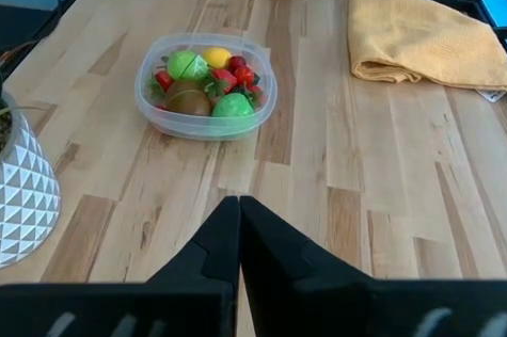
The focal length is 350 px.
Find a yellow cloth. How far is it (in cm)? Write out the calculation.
Location: (414, 39)
Edge pixels: (349, 30), (499, 43)
Apparent size = √((499 − 349)² + (43 − 30)²) = 151 px
Actual size ≈ 22.7 cm
Distance = focal length × actual size ÷ apparent size = 350 × 22.7 ÷ 151 = 52.6 cm
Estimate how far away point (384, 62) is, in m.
0.495
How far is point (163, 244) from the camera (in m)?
0.342
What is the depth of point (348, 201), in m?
0.382
